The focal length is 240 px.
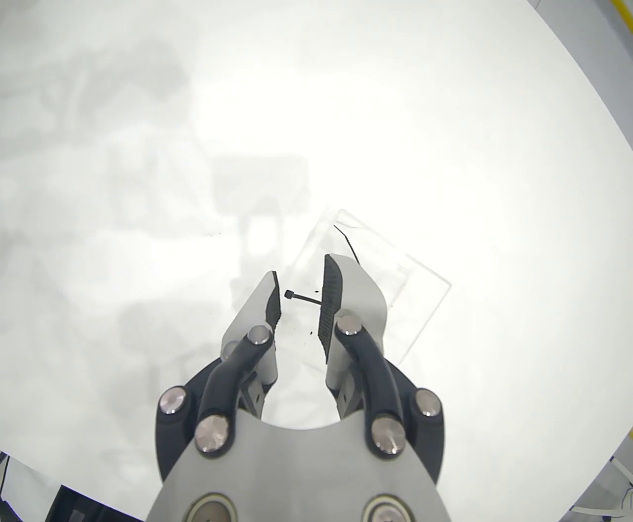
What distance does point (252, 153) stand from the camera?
6.83 inches

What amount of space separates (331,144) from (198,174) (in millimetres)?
101

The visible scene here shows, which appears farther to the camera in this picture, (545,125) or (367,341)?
(545,125)

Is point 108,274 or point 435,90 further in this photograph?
point 435,90

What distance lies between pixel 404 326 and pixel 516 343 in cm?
13.1

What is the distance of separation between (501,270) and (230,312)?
24.6 cm

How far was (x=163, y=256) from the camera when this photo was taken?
172 mm

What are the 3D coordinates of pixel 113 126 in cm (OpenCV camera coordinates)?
(-13.5, -8.9, 15.6)

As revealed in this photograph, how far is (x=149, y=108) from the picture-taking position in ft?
0.520

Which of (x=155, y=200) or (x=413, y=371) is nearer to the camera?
(x=155, y=200)

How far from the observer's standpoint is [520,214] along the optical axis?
215 millimetres

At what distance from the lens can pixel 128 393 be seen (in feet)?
0.581

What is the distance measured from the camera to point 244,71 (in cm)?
16.5

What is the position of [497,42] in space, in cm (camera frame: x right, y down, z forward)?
(16.5, -18.9, 18.8)

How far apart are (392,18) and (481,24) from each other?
85 millimetres

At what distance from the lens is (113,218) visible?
0.163 m

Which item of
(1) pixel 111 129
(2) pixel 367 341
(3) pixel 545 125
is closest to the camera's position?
(2) pixel 367 341

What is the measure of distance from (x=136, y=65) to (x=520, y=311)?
15.15 inches

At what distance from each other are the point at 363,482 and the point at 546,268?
0.951 feet

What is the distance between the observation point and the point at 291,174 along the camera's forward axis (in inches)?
7.08

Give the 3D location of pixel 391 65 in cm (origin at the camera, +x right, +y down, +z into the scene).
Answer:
(6.4, -15.0, 18.0)

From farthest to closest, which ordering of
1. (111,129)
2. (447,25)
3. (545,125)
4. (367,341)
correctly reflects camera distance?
(545,125) > (447,25) > (111,129) > (367,341)

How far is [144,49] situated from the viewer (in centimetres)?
15.2
